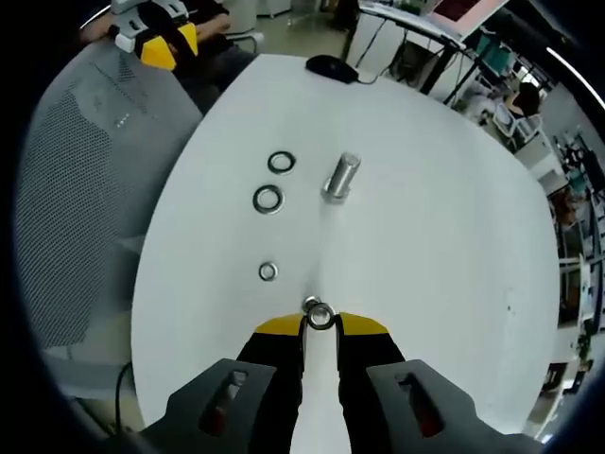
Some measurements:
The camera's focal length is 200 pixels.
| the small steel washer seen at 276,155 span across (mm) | 34 |
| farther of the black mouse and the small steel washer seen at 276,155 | black mouse |
